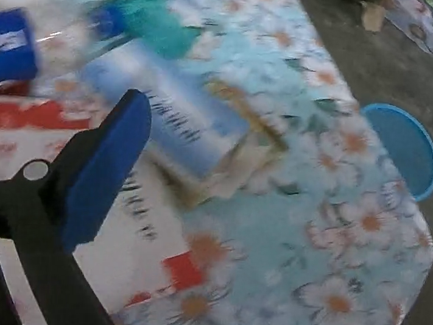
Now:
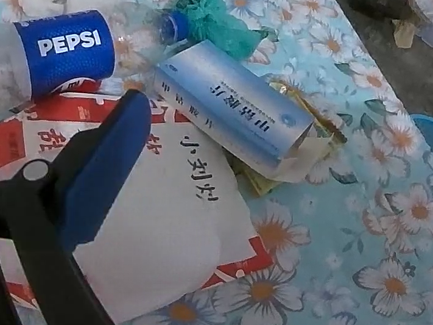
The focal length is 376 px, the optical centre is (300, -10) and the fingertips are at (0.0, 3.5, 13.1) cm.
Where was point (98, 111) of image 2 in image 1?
[22, 117]
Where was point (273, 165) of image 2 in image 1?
[201, 180]
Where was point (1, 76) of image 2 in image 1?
out of view
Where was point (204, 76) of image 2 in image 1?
[134, 78]
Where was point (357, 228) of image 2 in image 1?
[299, 242]
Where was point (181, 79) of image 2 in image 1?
[109, 81]
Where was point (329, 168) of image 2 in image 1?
[269, 178]
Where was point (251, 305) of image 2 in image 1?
[183, 321]
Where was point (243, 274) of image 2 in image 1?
[175, 290]
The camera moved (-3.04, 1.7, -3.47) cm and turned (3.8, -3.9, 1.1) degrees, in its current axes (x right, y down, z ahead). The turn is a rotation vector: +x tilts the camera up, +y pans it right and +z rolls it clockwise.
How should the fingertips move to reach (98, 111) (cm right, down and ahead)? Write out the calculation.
In image 1: (22, 117)
Lens distortion: too large to triangulate
Estimated depth ≈ 24.6 cm
Right of the camera ≈ -15.5 cm
Down from the camera ≈ 9.3 cm
Offset = (right, down, depth) − fingertips = (-15.5, 9.3, 24.6) − (0.0, 3.5, 13.1) = (-15.5, 5.8, 11.5) cm
Between the fingers? no
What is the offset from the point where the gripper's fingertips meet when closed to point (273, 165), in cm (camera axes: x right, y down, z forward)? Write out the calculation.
In image 1: (201, 180)
Lens distortion: too large to triangulate
Estimated depth ≈ 26.3 cm
Right of the camera ≈ -2.1 cm
Down from the camera ≈ 13.3 cm
Offset = (right, down, depth) − fingertips = (-2.1, 13.3, 26.3) − (0.0, 3.5, 13.1) = (-2.1, 9.8, 13.2) cm
Between the fingers? no
